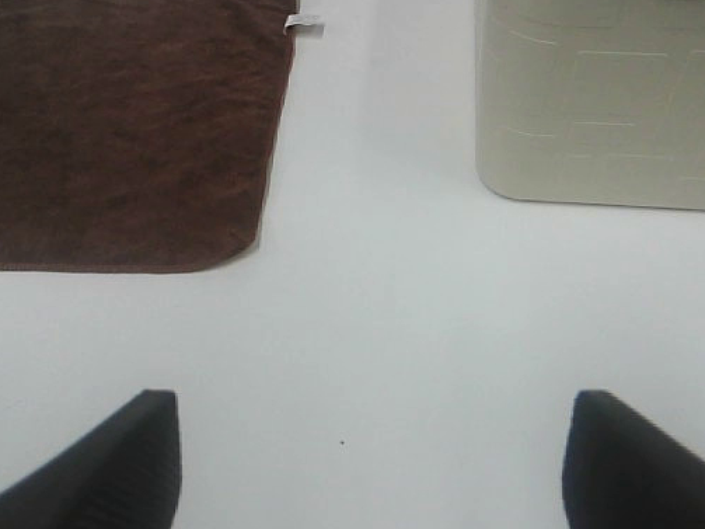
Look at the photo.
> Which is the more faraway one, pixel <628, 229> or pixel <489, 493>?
pixel <628, 229>
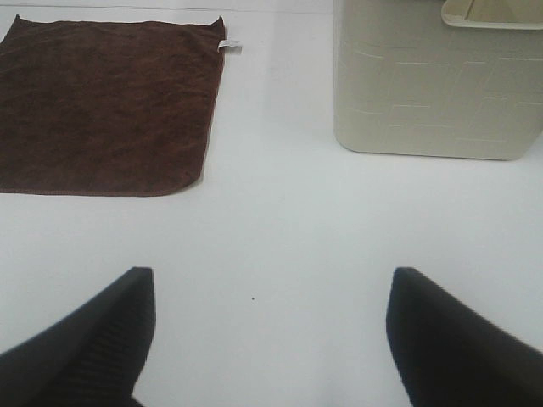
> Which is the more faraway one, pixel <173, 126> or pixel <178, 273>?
pixel <173, 126>
